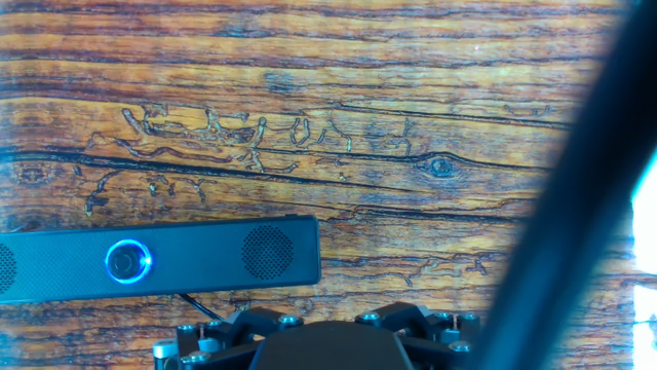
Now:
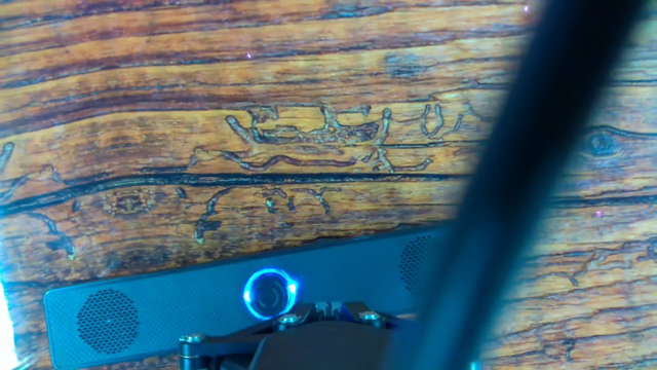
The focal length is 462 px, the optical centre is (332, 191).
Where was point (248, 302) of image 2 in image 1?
[107, 265]
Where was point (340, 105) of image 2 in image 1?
[222, 110]
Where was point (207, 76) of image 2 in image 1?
[111, 73]
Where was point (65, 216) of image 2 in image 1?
out of view
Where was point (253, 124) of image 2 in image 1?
[145, 118]
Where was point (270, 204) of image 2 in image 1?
[153, 188]
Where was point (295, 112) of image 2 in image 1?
[182, 111]
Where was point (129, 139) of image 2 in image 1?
[39, 120]
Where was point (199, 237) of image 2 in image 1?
[88, 211]
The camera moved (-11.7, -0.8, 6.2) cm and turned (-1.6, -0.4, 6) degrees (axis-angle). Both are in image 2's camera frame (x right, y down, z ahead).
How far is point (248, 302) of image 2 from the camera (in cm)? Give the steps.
Match in image 1: (107, 265)
Lens distortion: small
Without the rotation = (107, 265) rotated by (1.6, 0.4, -6) degrees = (120, 274)
Parallax in x = 120 - 248 = -128 px
Pixels from centre = 120 - 332 = -212 px
Depth = (focal length * move right - pixels from centre * move ahead) / parallax = (462 * (-11.7) - (-212) * 6.2) / (-128) = (-5405.4 - (-1314.4)) / (-128) = -4091 / (-128) = 32.0 cm
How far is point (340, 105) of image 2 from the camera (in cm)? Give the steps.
Match in image 1: (222, 110)
Lens distortion: small
Without the rotation = (222, 110) rotated by (1.6, 0.4, -6) degrees = (216, 109)
Parallax in x = 216 - 340 = -124 px
Pixels from centre = 216 - 332 = -116 px
Depth = (focal length * move right - pixels from centre * move ahead) / parallax = (462 * (-11.7) - (-116) * 6.2) / (-124) = (-5405.4 - (-719.2)) / (-124) = -4686.2 / (-124) = 37.8 cm
